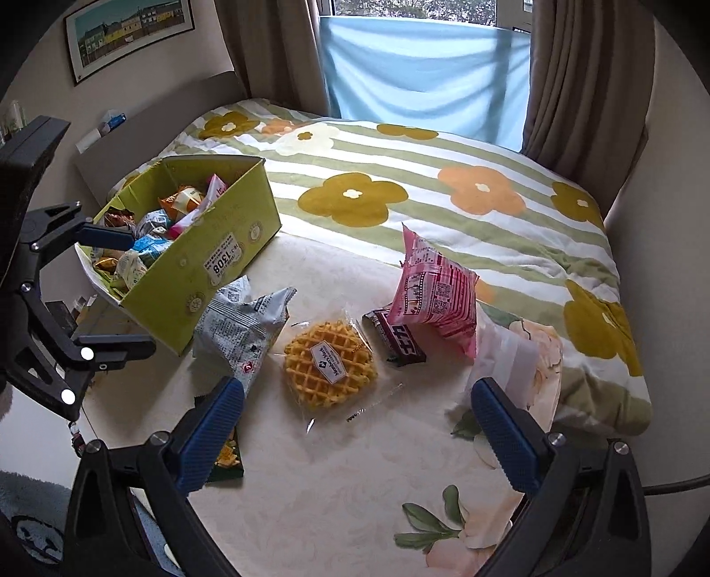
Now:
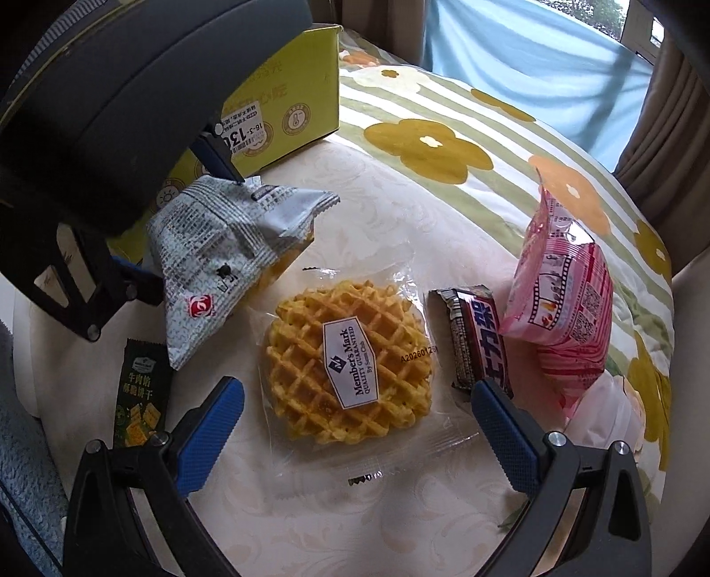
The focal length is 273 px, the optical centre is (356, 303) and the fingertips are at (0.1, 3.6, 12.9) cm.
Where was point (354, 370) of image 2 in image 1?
[331, 364]
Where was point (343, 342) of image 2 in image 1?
[322, 353]
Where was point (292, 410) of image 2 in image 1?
[308, 393]
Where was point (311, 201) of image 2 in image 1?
[282, 297]
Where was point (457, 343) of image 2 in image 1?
[382, 338]
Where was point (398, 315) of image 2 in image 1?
[345, 333]
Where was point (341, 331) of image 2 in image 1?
[320, 349]
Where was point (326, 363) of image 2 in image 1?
[317, 366]
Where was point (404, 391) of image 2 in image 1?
[358, 367]
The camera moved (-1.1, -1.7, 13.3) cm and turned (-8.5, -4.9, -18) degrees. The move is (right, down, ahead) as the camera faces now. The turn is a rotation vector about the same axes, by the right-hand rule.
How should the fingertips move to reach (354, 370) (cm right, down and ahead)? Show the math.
Same point in image 1: (331, 364)
Lens distortion: small
Corrected for the turn = (331, 364) rotated by (8.5, 4.9, 18) degrees = (343, 316)
Disparity in y = 316 - 370 = -54 px
Pixels from centre = 316 - 303 = 13 px
Depth = (focal length * move down - pixels from centre * move ahead) / disparity = (273 * (-1.7) - 13 * 13.3) / (-54) = (-464.1 - 172.9) / (-54) = -637 / (-54) = 11.8 cm
Right of the camera = (x - centre x) * depth / focal length = (354 - 356) * 11.8 / 273 = -0.1 cm
Down from the camera = (y - centre y) * depth / focal length = (370 - 303) * 11.8 / 273 = 2.9 cm
From the fingertips = (right, down, depth) - fingertips = (-0.1, 2.9, 11.8) - (0.1, 3.6, 12.9) = (-0.2, -0.7, -1.1) cm
Would the fingertips close on that exact spot? yes
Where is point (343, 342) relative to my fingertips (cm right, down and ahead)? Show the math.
Same point in image 1: (322, 353)
Lens distortion: small
Corrected for the turn = (322, 353) rotated by (8.5, 4.9, 18) degrees = (338, 303)
Disparity in y = 303 - 342 = -39 px
Pixels from centre = 303 - 303 = 0 px
Depth = (focal length * move down - pixels from centre * move ahead) / disparity = (273 * (-1.7) - 0 * 13.3) / (-39) = (-464.1 - 0) / (-39) = -464.1 / (-39) = 11.9 cm
Right of the camera = (x - centre x) * depth / focal length = (343 - 356) * 11.9 / 273 = -0.6 cm
Down from the camera = (y - centre y) * depth / focal length = (342 - 303) * 11.9 / 273 = 1.7 cm
From the fingertips = (right, down, depth) - fingertips = (-0.6, 1.7, 11.9) - (0.1, 3.6, 12.9) = (-0.7, -1.9, -1.0) cm
Would the fingertips close on that exact spot? no
